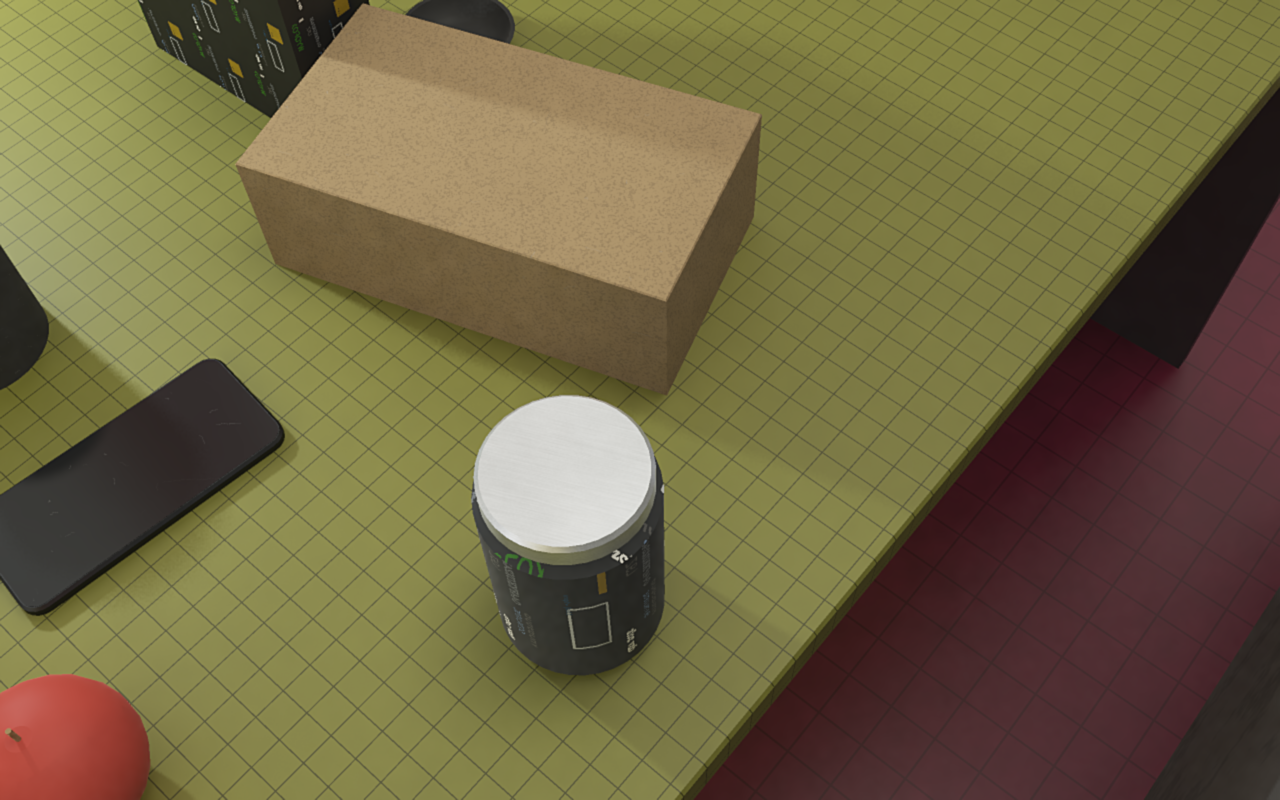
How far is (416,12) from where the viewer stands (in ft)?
2.893

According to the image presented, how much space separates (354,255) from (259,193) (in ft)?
0.203

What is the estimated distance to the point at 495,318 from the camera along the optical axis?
731 mm

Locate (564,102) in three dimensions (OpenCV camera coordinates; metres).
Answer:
(-0.043, -0.168, 0.730)

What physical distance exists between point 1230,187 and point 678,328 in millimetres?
850

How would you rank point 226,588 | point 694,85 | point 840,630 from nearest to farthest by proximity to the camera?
1. point 226,588
2. point 694,85
3. point 840,630

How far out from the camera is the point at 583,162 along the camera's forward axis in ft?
2.312

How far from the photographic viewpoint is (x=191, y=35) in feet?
2.758

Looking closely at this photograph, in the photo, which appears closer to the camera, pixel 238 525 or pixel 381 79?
pixel 238 525

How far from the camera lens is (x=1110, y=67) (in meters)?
0.862

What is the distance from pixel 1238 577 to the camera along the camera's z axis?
4.496 feet

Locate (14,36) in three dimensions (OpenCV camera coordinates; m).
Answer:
(-0.436, -0.253, 0.901)

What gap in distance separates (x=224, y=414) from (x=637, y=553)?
0.288m

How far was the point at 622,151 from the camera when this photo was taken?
70.9 cm

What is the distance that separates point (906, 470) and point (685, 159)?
207 mm

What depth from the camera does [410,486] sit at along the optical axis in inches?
27.41

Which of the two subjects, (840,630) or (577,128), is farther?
(840,630)
